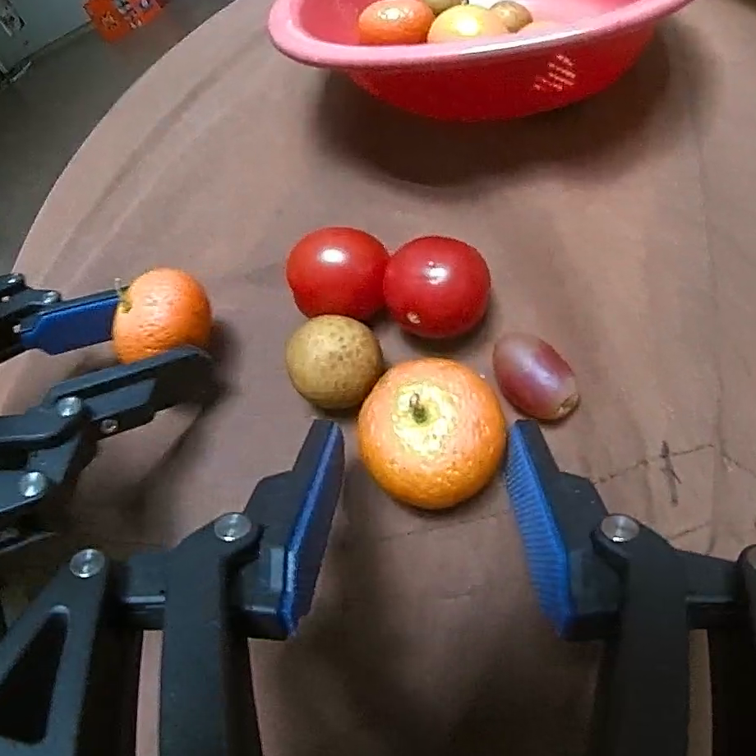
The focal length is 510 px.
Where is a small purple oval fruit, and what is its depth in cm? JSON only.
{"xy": [534, 377], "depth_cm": 12.6}
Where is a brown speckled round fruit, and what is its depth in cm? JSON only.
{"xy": [332, 359], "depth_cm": 13.6}
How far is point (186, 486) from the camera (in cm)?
14.9
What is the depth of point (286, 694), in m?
0.106
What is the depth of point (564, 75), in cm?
15.8
